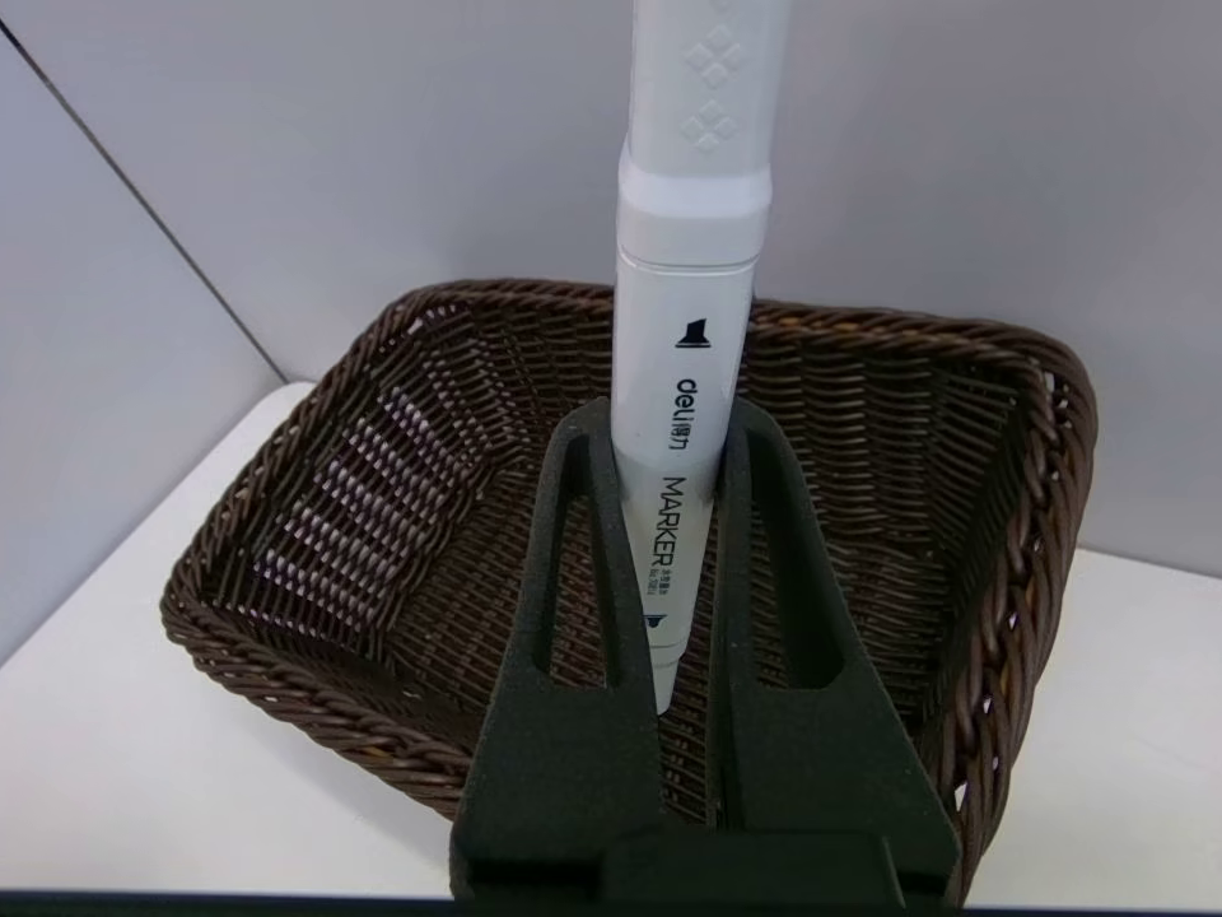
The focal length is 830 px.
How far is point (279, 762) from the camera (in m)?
0.376
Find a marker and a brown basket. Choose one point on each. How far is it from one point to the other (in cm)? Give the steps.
Marker: pixel (709, 46), depth: about 7.9 cm
Brown basket: pixel (341, 587), depth: about 37.4 cm
Offset in the image plane: about 15.5 cm
Depth offset = 37.4 - 7.9 = 29.5 cm
Total distance = sqrt(offset in the image plane^2 + depth offset^2) = sqrt(15.5^2 + 29.5^2) = 33.3 cm
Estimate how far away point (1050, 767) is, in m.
0.265
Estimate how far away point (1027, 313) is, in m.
0.250
